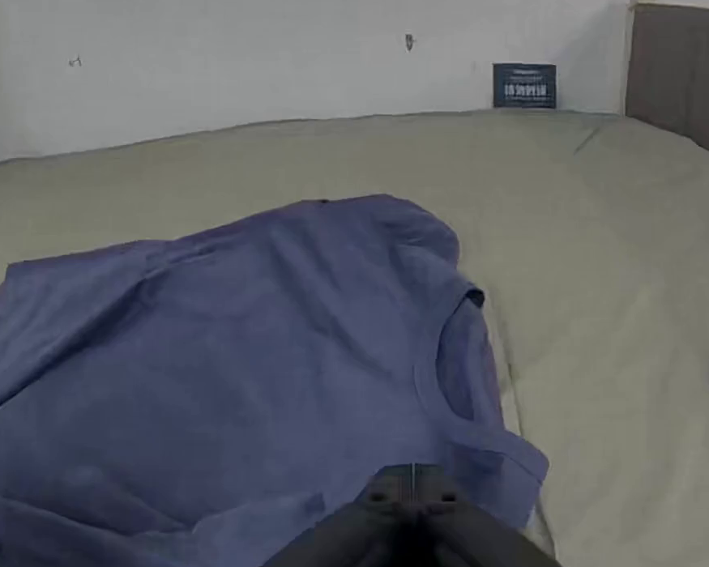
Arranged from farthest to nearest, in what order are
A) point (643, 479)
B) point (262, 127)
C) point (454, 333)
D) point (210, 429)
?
1. point (262, 127)
2. point (454, 333)
3. point (210, 429)
4. point (643, 479)

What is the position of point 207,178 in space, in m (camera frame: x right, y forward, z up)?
(-0.272, 0.804, 0.188)

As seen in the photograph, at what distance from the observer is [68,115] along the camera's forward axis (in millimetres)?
1209

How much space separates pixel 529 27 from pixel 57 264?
45.88 inches

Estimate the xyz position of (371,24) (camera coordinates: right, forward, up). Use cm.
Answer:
(2.7, 105.4, 65.8)

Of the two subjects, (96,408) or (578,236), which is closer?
(96,408)

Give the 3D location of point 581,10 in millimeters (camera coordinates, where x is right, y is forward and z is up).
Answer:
(581, 975, 731)

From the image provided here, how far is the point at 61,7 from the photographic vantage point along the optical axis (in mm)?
1030

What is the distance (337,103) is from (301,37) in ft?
0.660

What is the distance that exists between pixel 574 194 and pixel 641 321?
28.0 cm

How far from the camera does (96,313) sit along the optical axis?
436mm

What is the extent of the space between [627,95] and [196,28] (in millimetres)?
1158

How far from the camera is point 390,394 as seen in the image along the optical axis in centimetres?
34.4

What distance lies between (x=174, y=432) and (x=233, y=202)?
43.2cm

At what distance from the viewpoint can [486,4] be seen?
3.289 feet

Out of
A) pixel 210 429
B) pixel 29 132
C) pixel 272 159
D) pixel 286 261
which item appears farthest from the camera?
pixel 29 132

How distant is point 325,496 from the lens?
28.0cm

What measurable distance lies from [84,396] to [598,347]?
450 millimetres

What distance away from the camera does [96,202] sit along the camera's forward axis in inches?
30.19

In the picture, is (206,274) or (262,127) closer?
(206,274)

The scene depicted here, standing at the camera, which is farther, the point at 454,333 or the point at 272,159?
the point at 272,159

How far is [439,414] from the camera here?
31.7 cm

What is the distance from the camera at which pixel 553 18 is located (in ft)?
3.276
